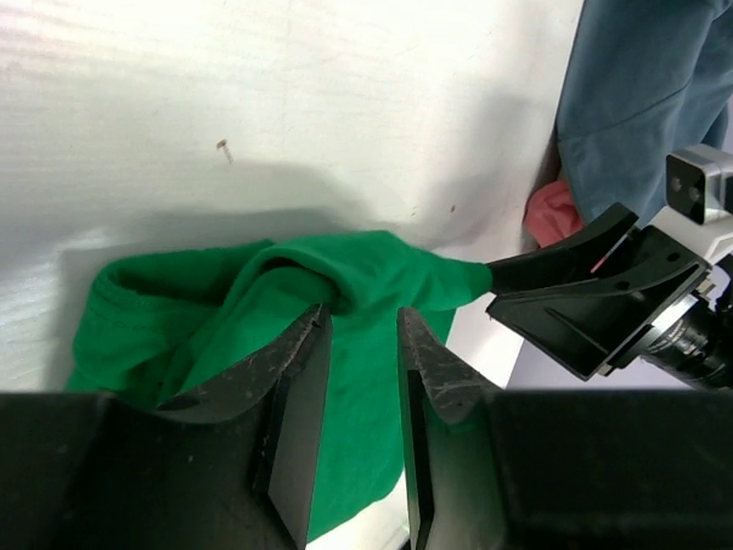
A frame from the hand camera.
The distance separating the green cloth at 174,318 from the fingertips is 0.064 m.
